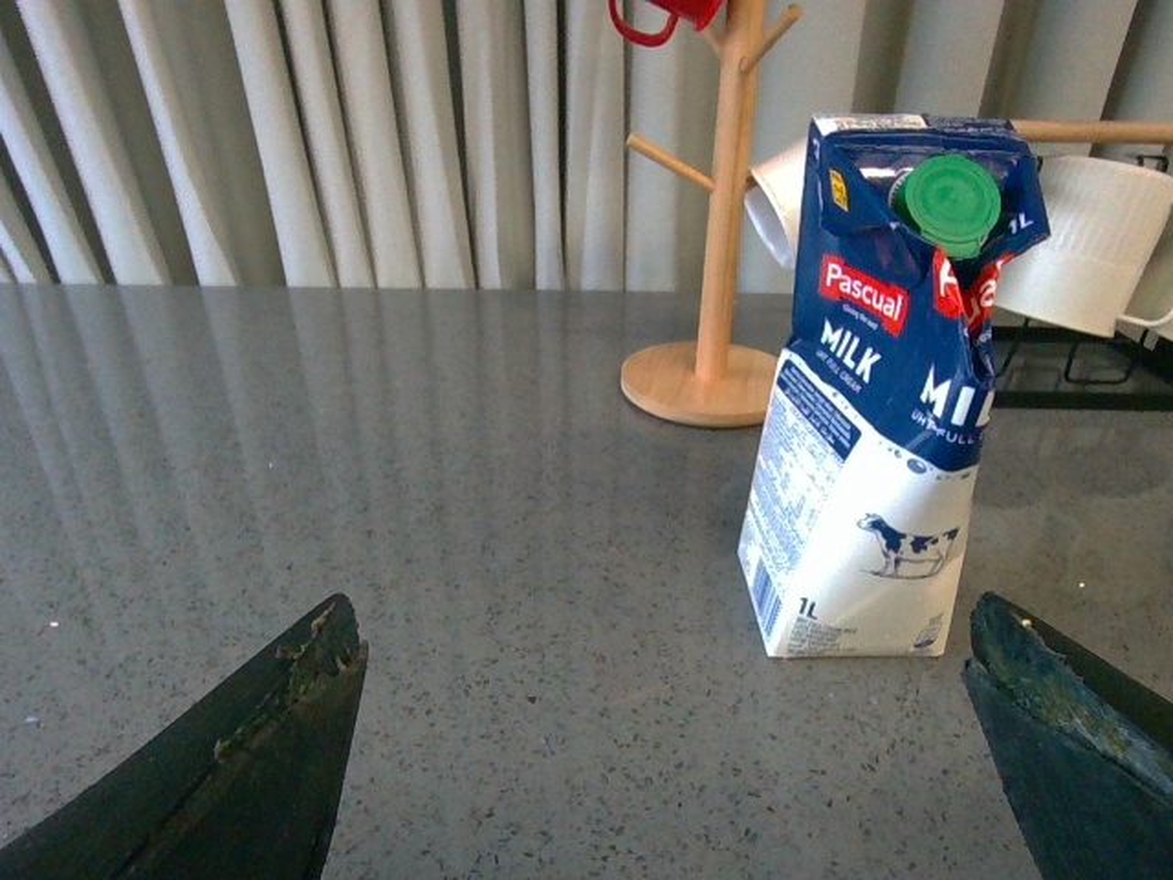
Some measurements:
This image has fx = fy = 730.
Q1. Is the green screw cap located at (x=950, y=200)'s width under 60 millimetres?
A1. Yes

Q2. Could you figure out which of the small white cup located at (x=1076, y=283) and the carton located at (x=882, y=398) is farther away?
A2. The small white cup

